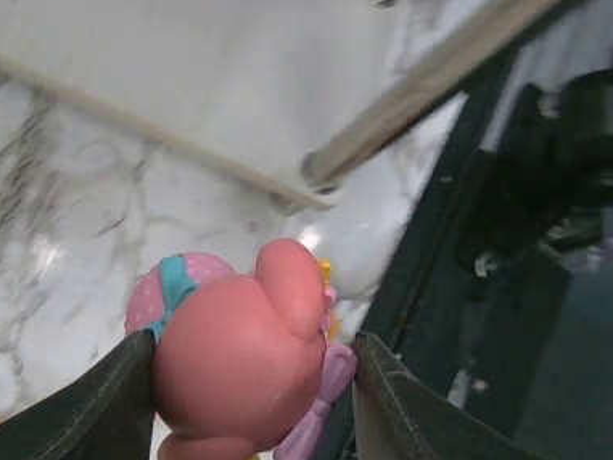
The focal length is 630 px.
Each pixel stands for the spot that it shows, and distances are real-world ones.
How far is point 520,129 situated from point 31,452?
57.3 cm

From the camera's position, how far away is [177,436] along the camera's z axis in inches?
5.31

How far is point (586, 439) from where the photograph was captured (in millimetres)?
532

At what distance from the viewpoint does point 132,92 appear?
38.6 cm

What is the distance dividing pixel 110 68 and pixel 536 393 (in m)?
0.414

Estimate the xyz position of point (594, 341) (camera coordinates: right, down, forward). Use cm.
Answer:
(25.5, 9.9, 56.0)

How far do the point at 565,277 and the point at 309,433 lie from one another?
48.5cm

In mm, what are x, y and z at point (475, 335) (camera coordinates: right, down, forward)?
(137, 86, 514)

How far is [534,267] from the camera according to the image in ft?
1.813

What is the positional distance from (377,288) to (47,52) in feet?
0.934

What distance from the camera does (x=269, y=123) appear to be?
1.368ft

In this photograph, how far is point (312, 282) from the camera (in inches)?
5.55

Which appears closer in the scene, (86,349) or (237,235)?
(86,349)

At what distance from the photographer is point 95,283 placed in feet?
1.353

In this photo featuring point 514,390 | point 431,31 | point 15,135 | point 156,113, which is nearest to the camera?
point 156,113

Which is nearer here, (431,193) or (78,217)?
(78,217)

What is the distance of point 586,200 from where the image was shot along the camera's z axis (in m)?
0.466

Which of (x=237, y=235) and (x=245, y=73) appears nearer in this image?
(x=245, y=73)

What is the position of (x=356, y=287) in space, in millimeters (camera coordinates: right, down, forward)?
(38, 44, 487)

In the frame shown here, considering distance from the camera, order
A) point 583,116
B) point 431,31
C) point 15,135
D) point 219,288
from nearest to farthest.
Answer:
point 219,288 < point 15,135 < point 583,116 < point 431,31

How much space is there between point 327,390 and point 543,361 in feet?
1.470

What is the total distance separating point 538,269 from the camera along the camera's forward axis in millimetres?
553
